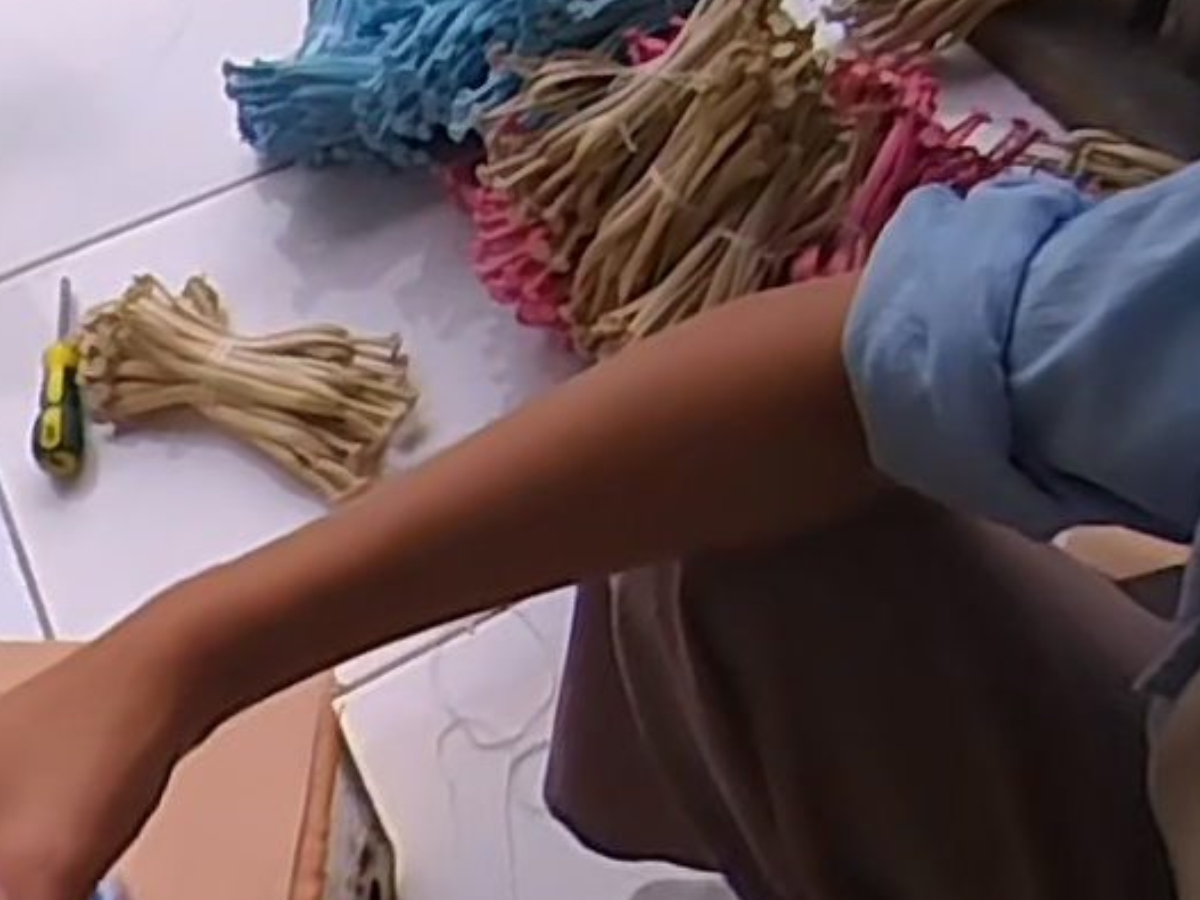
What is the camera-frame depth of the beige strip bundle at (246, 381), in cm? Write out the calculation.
Opposite edges: (77, 332), (408, 433)
Physical size parallel to the image plane: about 21.8 cm
Size in the image = sqrt((408 - 77)^2 + (433 - 332)^2) = 346 px
Focal length: about 1480 px
Depth = focal length * physical size / size in the image = 1480 * 21.8 / 346 = 93.2 cm
